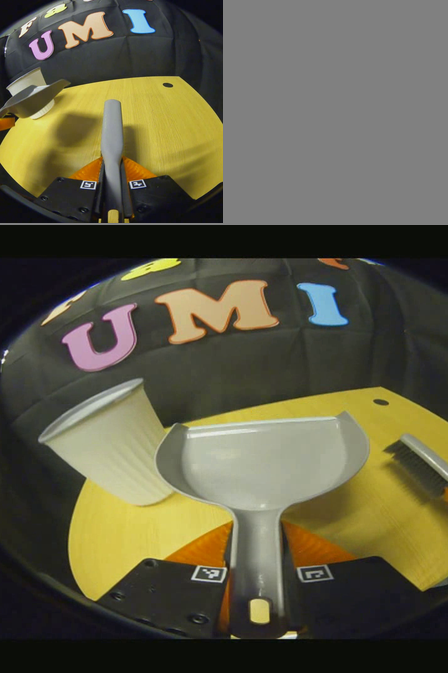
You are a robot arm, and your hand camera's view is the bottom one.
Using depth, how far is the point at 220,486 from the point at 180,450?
approx. 6.6 centimetres
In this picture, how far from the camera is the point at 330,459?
approx. 16.7 centimetres
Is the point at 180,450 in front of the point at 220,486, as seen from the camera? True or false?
false
